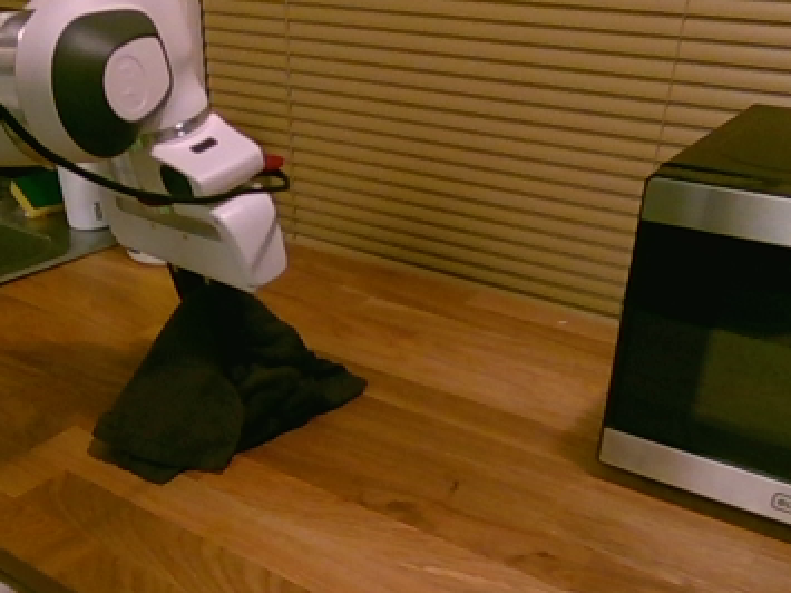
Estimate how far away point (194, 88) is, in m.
0.637
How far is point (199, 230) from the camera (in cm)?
67.9
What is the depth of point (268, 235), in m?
0.651
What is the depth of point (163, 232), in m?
0.717
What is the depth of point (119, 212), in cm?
75.5
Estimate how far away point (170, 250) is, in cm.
72.5
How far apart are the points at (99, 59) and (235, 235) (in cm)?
15.2
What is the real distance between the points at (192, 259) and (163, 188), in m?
0.076
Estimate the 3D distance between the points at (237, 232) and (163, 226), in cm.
10.5
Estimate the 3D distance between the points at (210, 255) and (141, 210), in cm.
9.2
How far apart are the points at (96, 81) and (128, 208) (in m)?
0.220
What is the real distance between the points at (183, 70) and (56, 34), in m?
0.121
